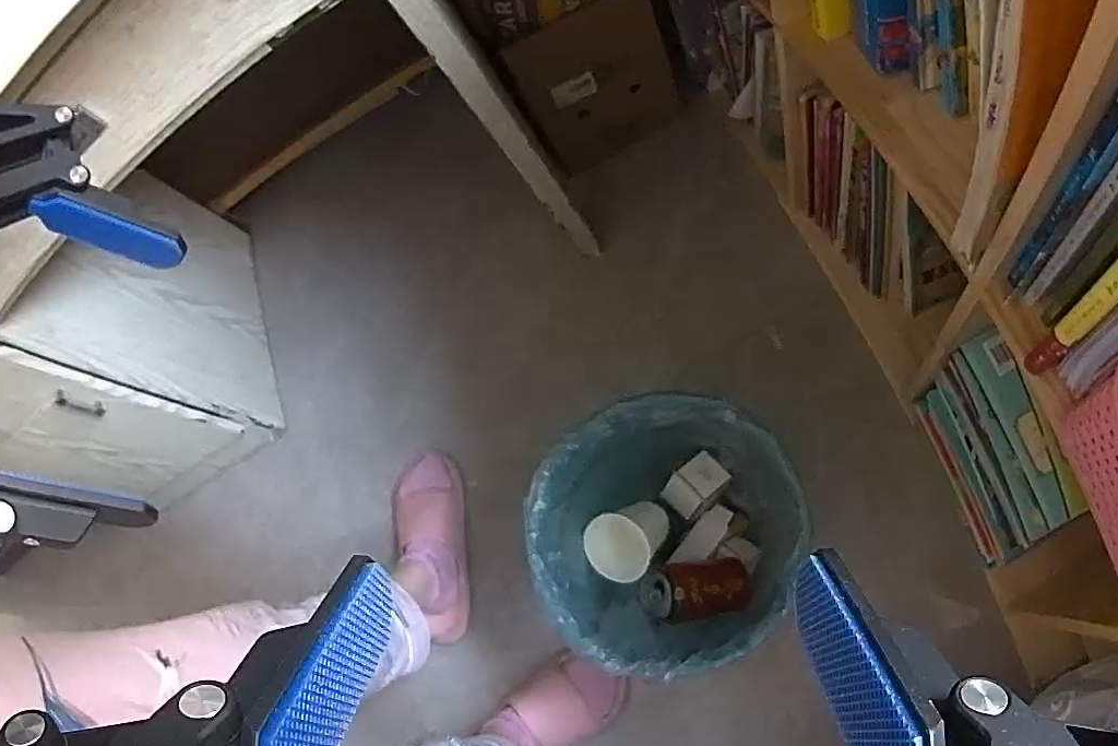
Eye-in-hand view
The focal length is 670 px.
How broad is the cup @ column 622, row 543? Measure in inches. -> 2.9 in
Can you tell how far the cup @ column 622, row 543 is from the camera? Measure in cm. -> 66.7 cm
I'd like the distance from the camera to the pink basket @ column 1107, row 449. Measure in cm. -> 30.1 cm
